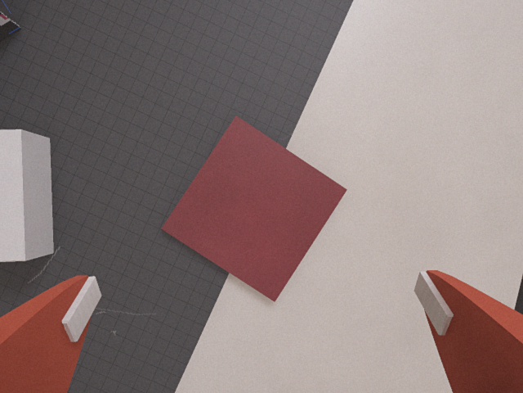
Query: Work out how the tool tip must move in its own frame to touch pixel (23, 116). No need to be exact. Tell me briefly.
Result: Looks like 0.14 m left, 0.02 m up and 0.11 m forward.
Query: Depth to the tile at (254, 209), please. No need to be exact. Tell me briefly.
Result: Somewhere near 0.19 m.
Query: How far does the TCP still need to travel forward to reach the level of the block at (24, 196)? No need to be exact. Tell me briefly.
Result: Close to 0.07 m.
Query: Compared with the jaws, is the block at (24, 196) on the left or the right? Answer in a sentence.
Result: It's left for the block at (24, 196).
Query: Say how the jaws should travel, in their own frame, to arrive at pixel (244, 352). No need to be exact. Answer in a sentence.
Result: Go 0.01 m left, 0.10 m down and 0.04 m forward.
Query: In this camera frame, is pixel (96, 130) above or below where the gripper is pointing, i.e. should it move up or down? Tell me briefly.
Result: Up, as the camera sees it.
